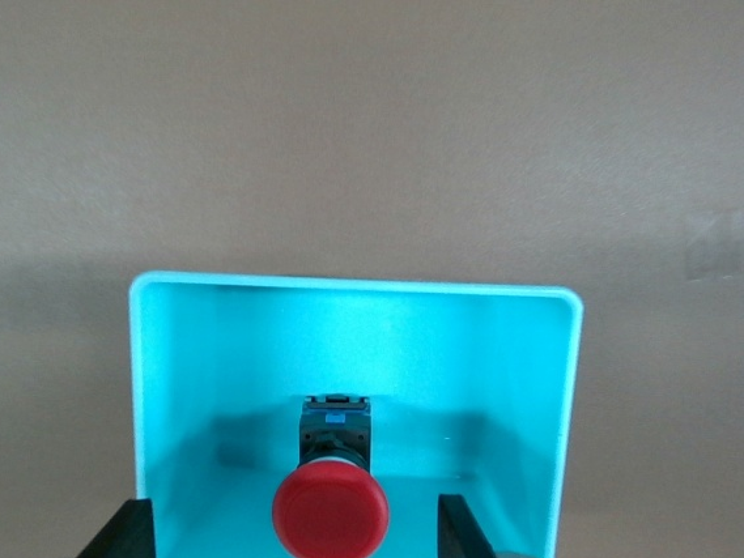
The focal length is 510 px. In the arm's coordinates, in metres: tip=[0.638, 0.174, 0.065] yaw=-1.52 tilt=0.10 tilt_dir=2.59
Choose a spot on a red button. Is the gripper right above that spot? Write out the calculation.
Red button: at (330, 515)
Going straight down, the gripper lands at: (297, 510)
Offset right in the image ≈ 0.011 m
Offset up in the image ≈ 0.001 m
Image right, in the arm's axes = (cos(yaw), sin(yaw)) = (cos(-1.52), sin(-1.52)) = (0.051, -0.999)
Image up, in the arm's axes = (-sin(yaw), cos(yaw)) = (0.999, 0.051)
Move = offset right × image right + offset up × image up = 0.011 × (0.051, -0.999) + 0.001 × (0.999, 0.051) = (0.002, -0.011) m
New position = tip + move = (0.638, 0.174) + (0.002, -0.011) = (0.640, 0.163) m
Distance to move = √(0.002² + (-0.011)²) = 0.011 m
Lined up (within 0.02 m)? 0.011 < 0.02, so yes
